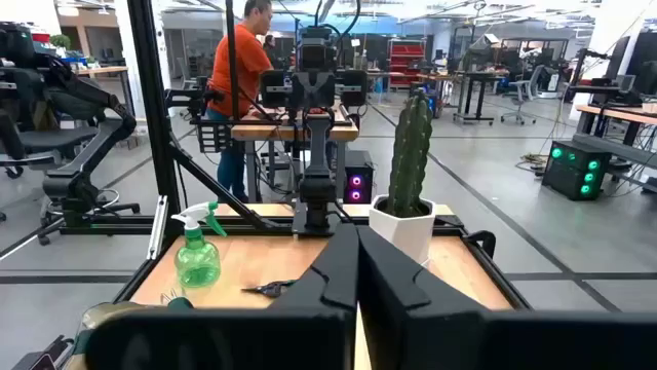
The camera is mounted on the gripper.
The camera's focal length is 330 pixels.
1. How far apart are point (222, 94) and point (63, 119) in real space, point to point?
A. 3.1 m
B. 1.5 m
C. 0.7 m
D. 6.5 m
B
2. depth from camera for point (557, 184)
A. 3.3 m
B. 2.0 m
A
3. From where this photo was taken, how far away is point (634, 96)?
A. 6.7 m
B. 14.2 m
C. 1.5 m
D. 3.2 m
D
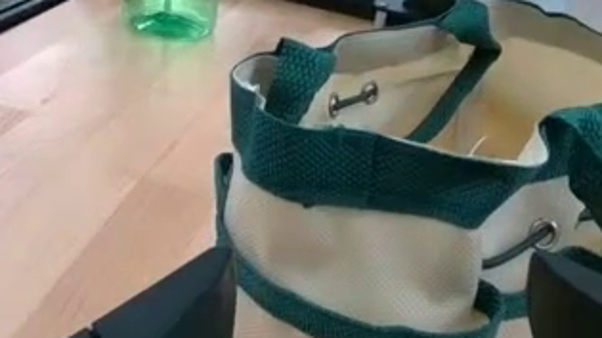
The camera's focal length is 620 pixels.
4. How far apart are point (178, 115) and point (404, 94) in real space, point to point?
0.2 m
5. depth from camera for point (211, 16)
0.6 m
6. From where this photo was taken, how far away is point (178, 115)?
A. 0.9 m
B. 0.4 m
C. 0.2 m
B
